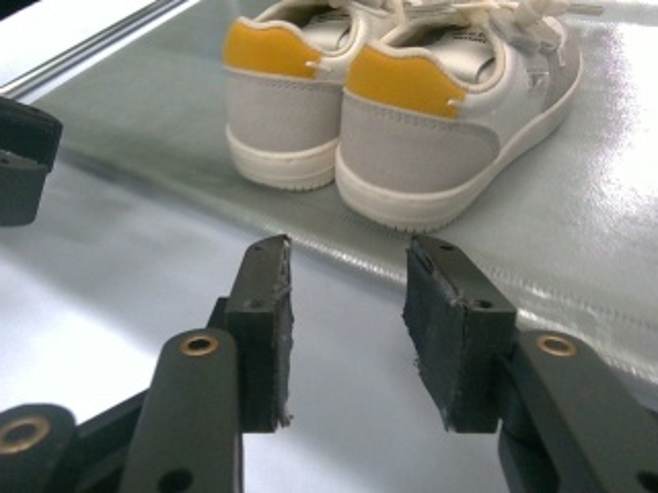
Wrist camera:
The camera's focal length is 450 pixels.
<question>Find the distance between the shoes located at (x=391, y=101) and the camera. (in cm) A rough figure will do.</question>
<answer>15 cm</answer>
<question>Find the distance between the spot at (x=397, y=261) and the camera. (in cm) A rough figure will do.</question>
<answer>18 cm</answer>
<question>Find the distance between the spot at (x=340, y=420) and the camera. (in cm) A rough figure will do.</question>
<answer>14 cm</answer>
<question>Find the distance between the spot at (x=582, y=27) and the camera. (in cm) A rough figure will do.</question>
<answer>28 cm</answer>
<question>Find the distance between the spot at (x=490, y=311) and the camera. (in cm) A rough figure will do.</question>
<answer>7 cm</answer>
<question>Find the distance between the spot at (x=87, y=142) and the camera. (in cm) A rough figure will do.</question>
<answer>25 cm</answer>
